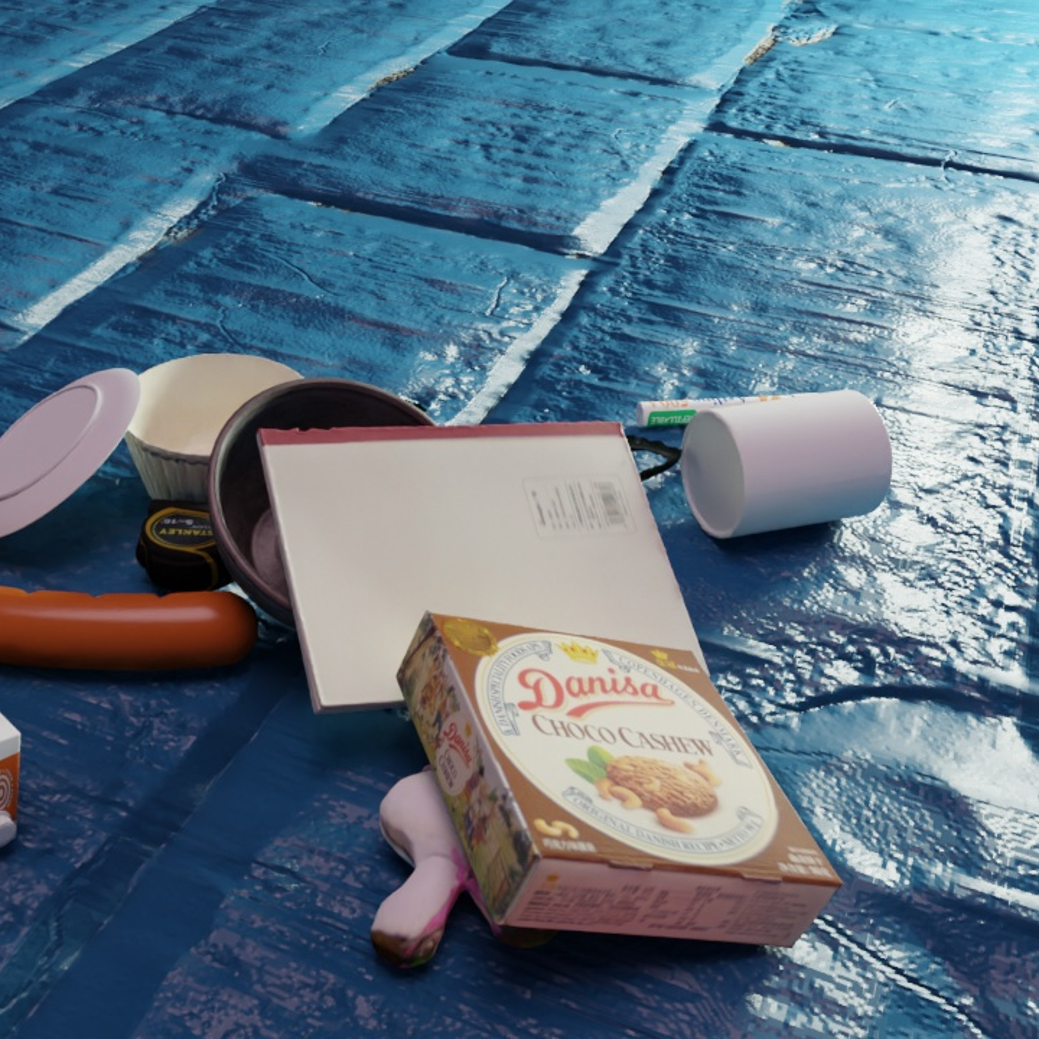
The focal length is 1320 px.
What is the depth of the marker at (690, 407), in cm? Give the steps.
Opposite edges: (638, 404), (791, 396)
True span parallel to the image plane ≈ 10.0 cm
Apparent span = √((791 − 638)² + (404 − 396)²) = 153 px
Distance from the camera = focal length × true span / apparent span = 1320 × 10.0 / 153 = 86.3 cm
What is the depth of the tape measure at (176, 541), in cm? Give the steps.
Opposite edges: (135, 553), (219, 553)
True span parallel to the image plane ≈ 4.6 cm
Apparent span = 219 − 135 = 84 px
Distance from the camera = focal length × true span / apparent span = 1320 × 4.6 / 84 = 72.3 cm
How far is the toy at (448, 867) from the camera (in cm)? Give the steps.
Opposite edges: (405, 777), (529, 947)
True span parallel to the image plane ≈ 8.9 cm
Apparent span = √((529 − 405)² + (947 − 777)²) = 210 px
Distance from the camera = focal length × true span / apparent span = 1320 × 8.9 / 210 = 55.9 cm
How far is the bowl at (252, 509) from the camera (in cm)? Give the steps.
Opposite edges: (395, 395), (252, 601)
True span parallel to the image plane ≈ 13.1 cm
Apparent span = √((395 − 252)² + (601 − 395)²) = 251 px
Distance from the camera = focal length × true span / apparent span = 1320 × 13.1 / 251 = 68.9 cm
